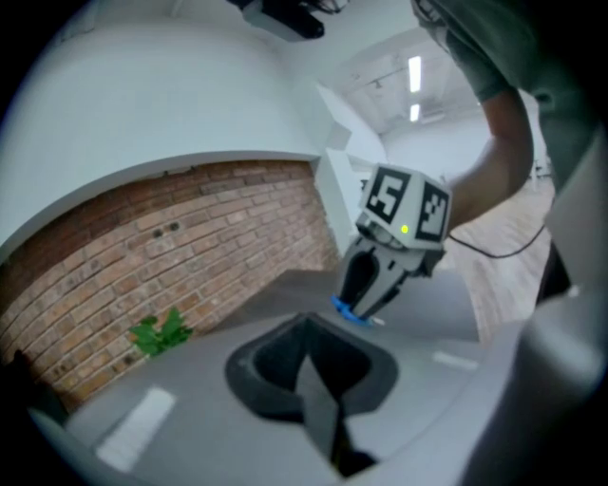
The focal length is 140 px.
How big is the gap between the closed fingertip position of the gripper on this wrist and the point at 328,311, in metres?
0.309

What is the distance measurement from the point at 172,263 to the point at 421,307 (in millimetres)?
769

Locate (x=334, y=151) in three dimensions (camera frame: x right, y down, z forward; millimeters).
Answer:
(241, -776, 1067)

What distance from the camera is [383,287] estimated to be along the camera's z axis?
0.453 ft

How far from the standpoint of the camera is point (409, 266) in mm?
121

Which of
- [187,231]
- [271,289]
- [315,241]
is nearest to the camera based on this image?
[187,231]

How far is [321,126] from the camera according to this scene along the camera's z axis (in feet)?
2.909

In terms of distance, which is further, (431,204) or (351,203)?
(351,203)

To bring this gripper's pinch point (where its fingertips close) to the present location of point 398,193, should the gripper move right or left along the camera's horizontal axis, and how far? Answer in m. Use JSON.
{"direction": "right", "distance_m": 0.076}

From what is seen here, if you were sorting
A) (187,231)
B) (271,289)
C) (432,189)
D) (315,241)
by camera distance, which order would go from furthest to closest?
1. (315,241)
2. (271,289)
3. (187,231)
4. (432,189)

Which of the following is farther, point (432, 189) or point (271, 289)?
point (271, 289)

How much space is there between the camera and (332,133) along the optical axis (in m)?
0.906

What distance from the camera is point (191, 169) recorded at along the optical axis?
1.479 feet

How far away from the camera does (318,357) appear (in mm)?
87

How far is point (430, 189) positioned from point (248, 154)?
0.699 metres

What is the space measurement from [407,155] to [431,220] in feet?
14.468

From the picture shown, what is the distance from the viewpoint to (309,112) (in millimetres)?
861

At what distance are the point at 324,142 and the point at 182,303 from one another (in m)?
1.249

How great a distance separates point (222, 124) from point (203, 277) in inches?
24.56

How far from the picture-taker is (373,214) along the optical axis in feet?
0.478

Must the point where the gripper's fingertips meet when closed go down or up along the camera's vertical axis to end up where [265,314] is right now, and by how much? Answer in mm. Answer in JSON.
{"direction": "down", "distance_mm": 190}

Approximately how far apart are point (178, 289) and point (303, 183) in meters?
0.954

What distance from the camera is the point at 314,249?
40.30 inches

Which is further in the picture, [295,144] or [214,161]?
[295,144]

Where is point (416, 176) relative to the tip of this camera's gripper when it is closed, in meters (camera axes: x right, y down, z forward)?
(0.084, -0.110, -0.014)

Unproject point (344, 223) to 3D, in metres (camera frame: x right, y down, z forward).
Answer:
(0.313, -0.168, 1.142)

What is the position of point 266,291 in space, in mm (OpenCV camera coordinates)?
(-174, 212, 607)
